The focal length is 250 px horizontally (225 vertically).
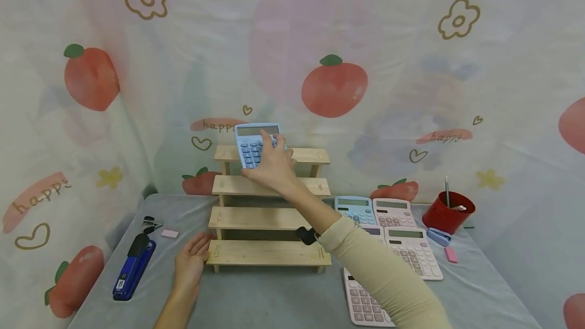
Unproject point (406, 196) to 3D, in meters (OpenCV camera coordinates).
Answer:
(0.376, 0.119, 0.854)

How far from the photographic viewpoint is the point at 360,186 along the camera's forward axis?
0.81 m

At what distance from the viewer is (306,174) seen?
765 mm

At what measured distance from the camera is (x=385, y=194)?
0.83 metres

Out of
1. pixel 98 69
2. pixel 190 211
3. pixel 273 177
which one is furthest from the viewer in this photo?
pixel 190 211

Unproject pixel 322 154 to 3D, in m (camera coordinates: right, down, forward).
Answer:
(0.080, -0.028, 0.666)

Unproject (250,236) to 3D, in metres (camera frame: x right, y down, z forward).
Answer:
(-0.103, 0.195, 0.600)

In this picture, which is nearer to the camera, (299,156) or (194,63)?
(194,63)

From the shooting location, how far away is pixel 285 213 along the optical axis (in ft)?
2.05

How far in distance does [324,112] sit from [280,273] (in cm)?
44.9

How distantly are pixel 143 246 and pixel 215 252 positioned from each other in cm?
17.9

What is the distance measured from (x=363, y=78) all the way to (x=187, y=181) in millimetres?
585

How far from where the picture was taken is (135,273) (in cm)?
54.9

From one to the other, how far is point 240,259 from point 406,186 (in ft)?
1.85

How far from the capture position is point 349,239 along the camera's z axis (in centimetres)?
39.4

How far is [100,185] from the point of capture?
0.57 metres

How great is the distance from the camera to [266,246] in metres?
0.62

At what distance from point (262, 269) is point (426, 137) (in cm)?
56.8

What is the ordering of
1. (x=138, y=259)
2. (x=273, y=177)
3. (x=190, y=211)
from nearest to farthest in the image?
(x=273, y=177) → (x=138, y=259) → (x=190, y=211)

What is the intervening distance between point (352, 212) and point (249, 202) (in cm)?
31.9

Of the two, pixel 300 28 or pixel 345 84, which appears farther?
pixel 345 84

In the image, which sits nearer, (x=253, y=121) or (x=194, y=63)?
(x=194, y=63)

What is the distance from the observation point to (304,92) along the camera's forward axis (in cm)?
57.7
